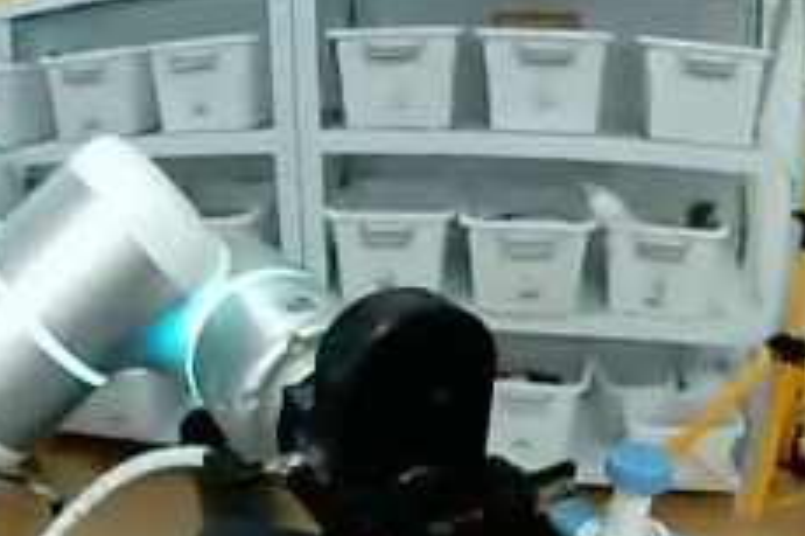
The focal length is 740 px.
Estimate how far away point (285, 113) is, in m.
1.63
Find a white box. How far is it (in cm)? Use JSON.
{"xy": [397, 75], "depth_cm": 154.4}
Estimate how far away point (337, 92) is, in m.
1.69
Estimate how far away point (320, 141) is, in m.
1.65
